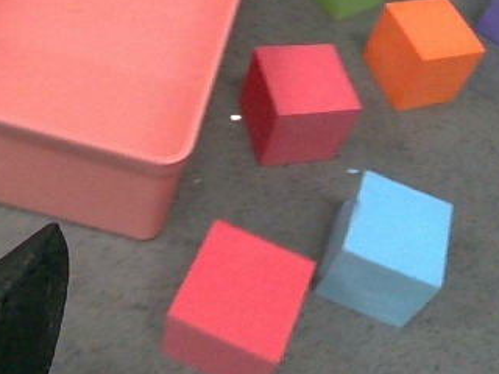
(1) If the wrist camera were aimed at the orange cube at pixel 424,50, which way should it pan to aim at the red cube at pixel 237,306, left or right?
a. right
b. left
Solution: b
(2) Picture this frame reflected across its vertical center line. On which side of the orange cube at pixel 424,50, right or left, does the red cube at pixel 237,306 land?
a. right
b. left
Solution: a
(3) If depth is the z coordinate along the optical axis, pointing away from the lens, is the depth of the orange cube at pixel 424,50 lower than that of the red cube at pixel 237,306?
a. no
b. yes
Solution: a
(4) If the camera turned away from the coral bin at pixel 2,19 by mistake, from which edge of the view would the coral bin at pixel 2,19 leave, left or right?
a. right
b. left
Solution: b
